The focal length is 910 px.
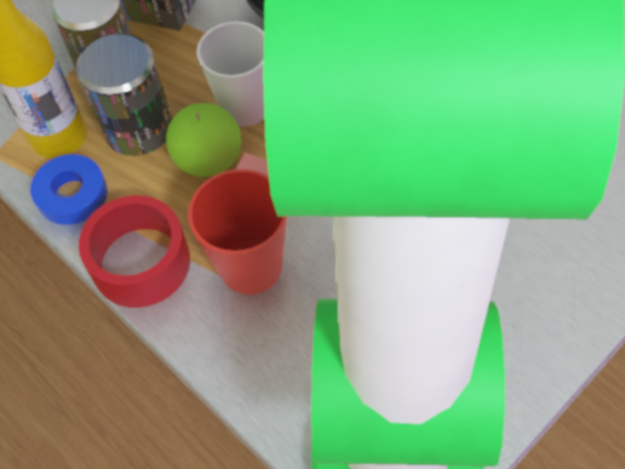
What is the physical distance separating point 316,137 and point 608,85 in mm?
97

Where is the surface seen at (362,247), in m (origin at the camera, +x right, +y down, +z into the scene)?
(0.022, 0.006, 0.398)

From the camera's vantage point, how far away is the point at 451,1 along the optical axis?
29.6 cm

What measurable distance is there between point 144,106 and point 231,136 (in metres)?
0.089

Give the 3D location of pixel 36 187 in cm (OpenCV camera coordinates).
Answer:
(-27.3, -4.7, 91.7)

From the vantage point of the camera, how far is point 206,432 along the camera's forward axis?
4.971ft

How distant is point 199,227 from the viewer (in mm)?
811

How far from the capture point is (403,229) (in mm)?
368

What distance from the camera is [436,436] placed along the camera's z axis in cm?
56.0

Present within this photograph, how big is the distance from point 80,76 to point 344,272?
51.6 centimetres

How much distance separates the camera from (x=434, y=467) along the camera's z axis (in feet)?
2.172

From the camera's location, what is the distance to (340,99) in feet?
0.986

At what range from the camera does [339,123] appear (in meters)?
0.304

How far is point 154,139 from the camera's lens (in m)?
0.938

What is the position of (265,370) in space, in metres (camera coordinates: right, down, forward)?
(-0.042, 0.123, 0.828)
